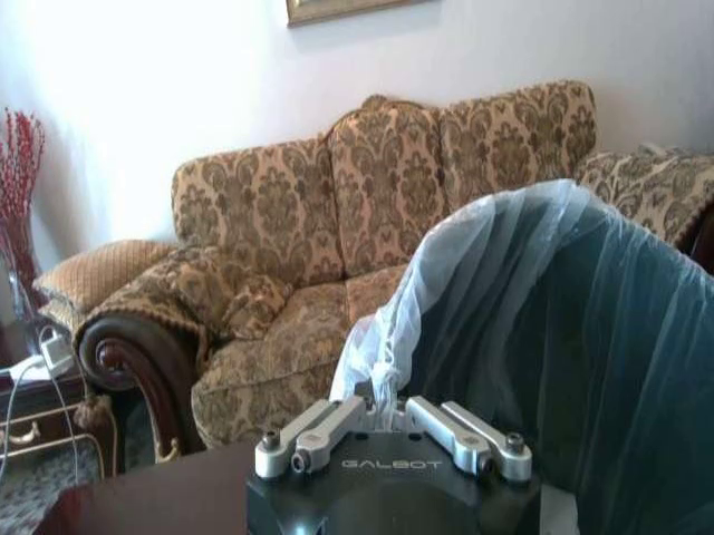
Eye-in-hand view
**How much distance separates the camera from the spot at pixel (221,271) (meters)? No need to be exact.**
1.4 metres

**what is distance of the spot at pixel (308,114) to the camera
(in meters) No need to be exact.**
1.9 metres

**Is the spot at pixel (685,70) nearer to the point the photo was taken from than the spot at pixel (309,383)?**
no

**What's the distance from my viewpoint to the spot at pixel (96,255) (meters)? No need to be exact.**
1.6 metres

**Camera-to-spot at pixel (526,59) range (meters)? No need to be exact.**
2.0 metres

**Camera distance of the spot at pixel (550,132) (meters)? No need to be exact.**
1.7 metres

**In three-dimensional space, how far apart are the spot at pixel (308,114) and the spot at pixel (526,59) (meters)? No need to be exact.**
1.2 metres

